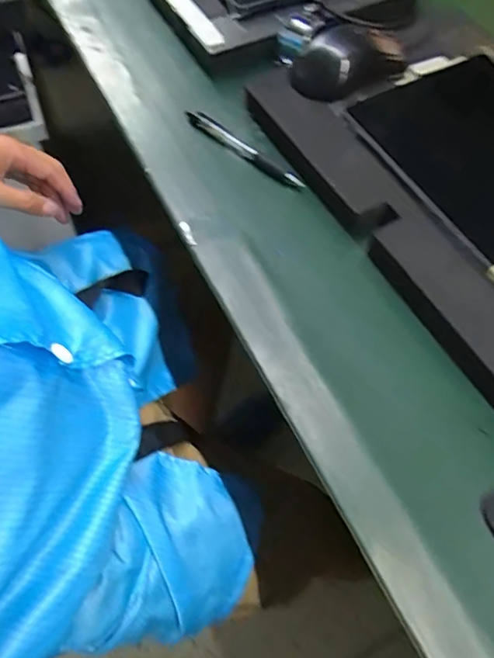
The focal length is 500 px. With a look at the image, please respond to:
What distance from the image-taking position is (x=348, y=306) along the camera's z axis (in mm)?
384

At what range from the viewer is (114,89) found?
1.598 ft

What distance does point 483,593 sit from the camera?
28.8 cm

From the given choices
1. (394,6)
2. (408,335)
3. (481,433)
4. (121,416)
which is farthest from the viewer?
(394,6)

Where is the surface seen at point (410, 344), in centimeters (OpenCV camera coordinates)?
(12.3, 1.2, 37.2)

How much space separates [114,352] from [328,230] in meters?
0.21

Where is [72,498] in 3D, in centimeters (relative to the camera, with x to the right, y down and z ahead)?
(-14.5, 14.1, 41.2)

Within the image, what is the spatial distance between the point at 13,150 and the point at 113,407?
25.5cm

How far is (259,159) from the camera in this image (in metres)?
0.44

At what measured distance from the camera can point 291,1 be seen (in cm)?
49.8

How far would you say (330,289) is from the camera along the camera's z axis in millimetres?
390

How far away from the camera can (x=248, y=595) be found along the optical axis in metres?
0.53

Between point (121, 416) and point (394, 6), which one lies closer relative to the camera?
point (121, 416)

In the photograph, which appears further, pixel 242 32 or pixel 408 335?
pixel 242 32

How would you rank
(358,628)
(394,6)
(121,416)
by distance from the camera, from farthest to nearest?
(358,628) → (394,6) → (121,416)

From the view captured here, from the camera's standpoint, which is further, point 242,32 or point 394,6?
point 394,6

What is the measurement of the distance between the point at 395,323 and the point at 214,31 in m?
0.34

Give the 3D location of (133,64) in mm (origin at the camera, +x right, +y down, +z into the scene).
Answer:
(-116, -272, 511)

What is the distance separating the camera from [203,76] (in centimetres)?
49.9

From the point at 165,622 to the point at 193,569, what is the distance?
53mm

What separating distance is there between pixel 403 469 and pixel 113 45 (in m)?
0.50

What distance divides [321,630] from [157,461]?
56.0 centimetres

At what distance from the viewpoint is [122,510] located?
44.9cm
